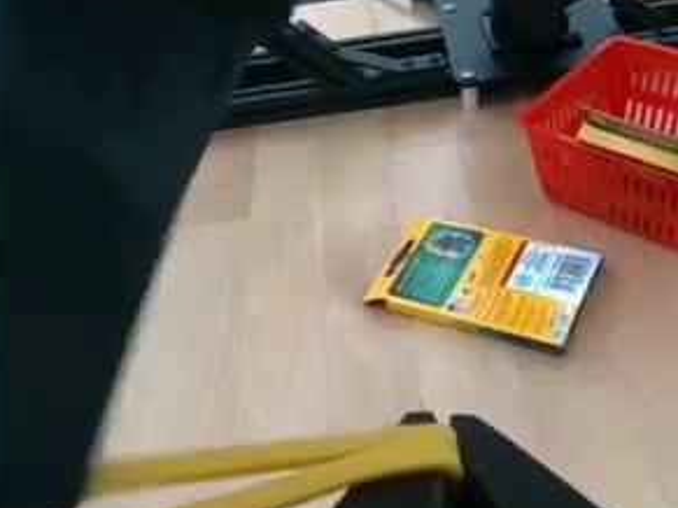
The longest side of the yellow printed packet is approximately 11.0 cm.
